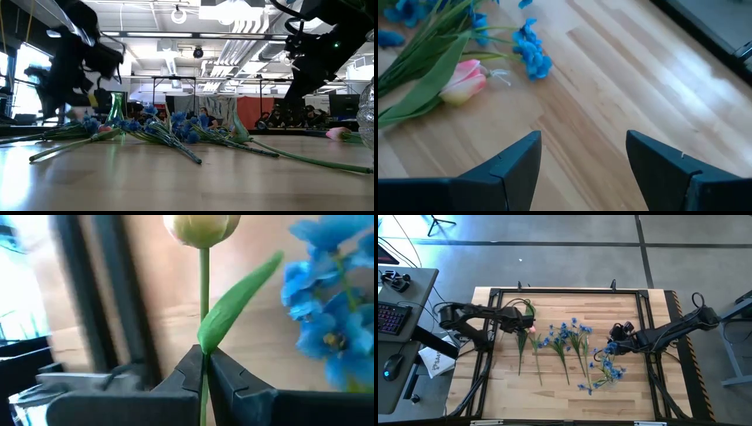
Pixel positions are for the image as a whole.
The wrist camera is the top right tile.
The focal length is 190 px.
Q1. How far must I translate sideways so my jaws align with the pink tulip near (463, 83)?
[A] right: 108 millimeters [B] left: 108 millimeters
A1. [B]

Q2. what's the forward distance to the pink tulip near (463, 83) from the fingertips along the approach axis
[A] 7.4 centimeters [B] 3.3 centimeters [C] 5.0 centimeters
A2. [A]

